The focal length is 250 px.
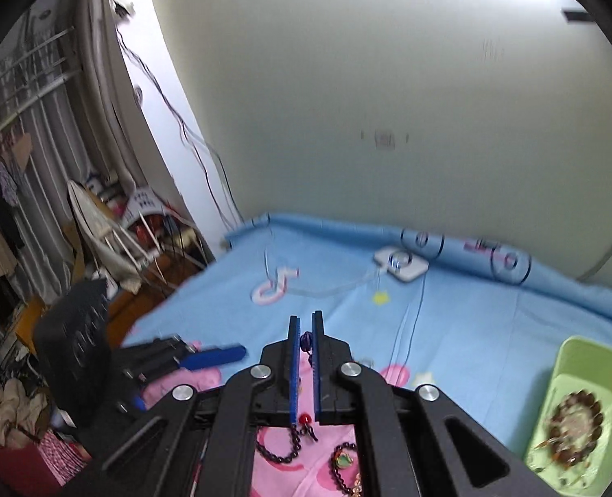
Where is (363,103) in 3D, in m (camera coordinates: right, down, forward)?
(0.088, -0.223, 0.331)

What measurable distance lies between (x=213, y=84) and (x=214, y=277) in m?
0.490

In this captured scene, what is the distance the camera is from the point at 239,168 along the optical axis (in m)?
0.651

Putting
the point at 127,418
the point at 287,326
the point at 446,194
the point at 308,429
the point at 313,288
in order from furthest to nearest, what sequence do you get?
the point at 313,288
the point at 287,326
the point at 446,194
the point at 308,429
the point at 127,418

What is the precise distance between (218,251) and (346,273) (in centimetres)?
51.0

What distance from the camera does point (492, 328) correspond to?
0.820 feet

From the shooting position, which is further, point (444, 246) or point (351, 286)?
point (351, 286)

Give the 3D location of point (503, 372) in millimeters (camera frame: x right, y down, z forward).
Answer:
(232, 141, 198)

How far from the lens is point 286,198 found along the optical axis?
59.6 cm

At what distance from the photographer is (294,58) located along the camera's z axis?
0.343 metres

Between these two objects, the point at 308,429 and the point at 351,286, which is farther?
the point at 351,286

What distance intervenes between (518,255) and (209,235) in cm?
79.7

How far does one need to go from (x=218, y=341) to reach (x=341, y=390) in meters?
0.381

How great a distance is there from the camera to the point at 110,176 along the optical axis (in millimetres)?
1311

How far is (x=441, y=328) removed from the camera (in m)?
0.285

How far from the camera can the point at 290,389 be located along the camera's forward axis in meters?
0.069

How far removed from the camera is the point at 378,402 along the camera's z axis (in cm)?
5.9

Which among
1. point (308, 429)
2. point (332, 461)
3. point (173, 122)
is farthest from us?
point (173, 122)

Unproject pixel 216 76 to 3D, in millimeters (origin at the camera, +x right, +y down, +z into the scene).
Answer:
(-214, -421, 474)

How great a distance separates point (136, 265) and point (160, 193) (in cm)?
29.8

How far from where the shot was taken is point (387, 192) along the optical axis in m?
0.405

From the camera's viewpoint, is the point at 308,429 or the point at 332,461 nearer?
the point at 332,461

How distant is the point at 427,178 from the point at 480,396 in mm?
307
